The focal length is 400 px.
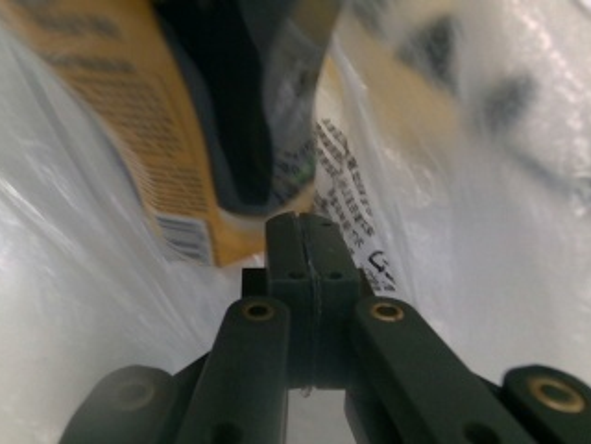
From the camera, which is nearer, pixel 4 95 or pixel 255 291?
pixel 255 291

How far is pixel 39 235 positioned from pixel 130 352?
6.7 centimetres

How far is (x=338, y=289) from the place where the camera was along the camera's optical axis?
0.263 ft

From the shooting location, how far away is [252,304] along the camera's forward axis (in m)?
0.072

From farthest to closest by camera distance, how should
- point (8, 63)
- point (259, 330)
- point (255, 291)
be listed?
point (8, 63) > point (255, 291) > point (259, 330)

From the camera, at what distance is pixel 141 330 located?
176 millimetres

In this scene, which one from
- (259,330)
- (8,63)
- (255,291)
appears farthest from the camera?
(8,63)

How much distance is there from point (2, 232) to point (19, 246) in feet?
0.033

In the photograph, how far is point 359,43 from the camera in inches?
7.25

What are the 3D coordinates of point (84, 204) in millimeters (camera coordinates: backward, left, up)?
(-173, 95, 8)

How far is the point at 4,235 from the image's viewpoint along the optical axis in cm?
17.1

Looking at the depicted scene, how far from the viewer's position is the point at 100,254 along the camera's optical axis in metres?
0.174

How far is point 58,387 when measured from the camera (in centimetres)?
17.0

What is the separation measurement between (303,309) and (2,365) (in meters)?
0.167

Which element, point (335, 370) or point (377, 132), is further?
point (377, 132)

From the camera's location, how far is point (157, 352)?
174 mm

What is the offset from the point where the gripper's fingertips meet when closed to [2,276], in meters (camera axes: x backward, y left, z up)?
(-0.058, 0.132, -0.018)

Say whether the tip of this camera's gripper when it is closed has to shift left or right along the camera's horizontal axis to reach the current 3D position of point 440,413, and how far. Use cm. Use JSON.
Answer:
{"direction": "right", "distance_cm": 1.9}

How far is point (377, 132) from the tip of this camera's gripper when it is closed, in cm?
9.6

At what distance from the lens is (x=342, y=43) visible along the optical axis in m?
0.183

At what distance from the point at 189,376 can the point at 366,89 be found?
0.157m

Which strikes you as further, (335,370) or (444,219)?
(444,219)

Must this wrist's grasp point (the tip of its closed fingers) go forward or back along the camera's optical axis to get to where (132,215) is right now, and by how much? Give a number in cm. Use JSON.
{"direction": "forward", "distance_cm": 6.0}

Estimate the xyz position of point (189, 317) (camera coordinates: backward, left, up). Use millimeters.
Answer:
(-176, 48, -43)

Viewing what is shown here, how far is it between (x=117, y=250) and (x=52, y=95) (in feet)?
0.245

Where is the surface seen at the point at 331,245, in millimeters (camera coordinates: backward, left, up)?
(-94, -8, -5)

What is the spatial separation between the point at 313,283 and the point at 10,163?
0.537ft
